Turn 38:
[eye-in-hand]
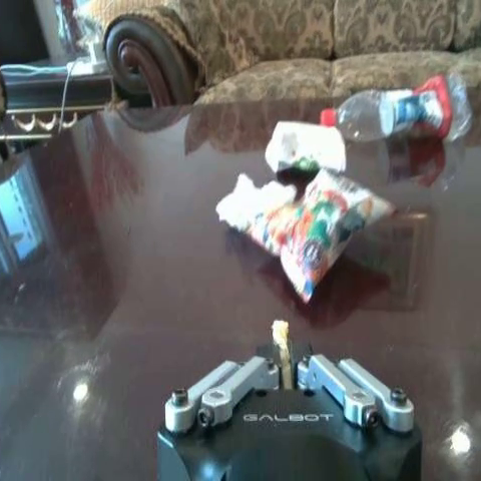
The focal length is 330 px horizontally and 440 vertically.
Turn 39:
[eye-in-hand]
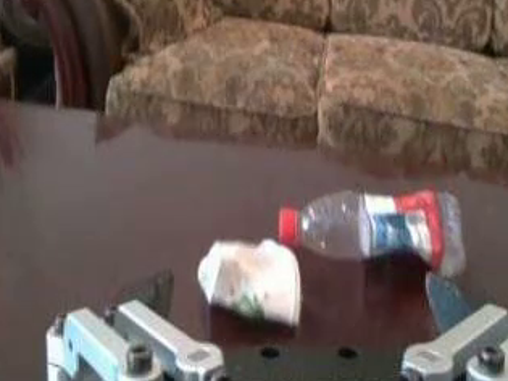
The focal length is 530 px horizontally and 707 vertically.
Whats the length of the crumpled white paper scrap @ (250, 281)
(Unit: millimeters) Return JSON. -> {"result_mm": 107}
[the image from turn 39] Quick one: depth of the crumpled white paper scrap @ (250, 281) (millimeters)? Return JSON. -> {"result_mm": 536}
